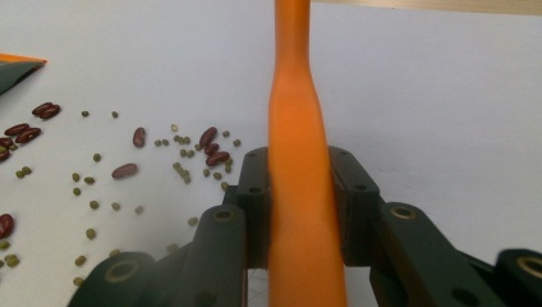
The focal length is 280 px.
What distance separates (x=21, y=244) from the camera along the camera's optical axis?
16.0cm

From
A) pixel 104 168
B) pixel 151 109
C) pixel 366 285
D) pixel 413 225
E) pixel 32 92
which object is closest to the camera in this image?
pixel 413 225

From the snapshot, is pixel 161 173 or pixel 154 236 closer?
pixel 154 236

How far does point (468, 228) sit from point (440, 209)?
0.053ft

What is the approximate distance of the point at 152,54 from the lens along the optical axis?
0.892ft

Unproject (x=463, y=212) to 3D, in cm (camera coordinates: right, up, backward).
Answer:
(11.0, -3.4, -15.7)

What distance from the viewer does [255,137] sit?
0.655ft

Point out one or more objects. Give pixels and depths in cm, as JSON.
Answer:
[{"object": "handle", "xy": [298, 159], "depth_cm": 7.5}]

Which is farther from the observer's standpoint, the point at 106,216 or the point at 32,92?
the point at 32,92

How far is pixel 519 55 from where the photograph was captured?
239 mm

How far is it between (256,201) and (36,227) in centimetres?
16.8

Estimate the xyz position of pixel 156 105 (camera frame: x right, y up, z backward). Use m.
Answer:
(-0.093, 0.039, -0.226)

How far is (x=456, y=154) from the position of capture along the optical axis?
0.595ft

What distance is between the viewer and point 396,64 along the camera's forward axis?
0.792 feet

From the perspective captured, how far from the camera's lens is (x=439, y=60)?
24.1cm

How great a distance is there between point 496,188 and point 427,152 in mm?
42

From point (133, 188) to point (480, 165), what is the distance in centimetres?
22.2

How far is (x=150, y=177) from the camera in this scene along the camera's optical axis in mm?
184
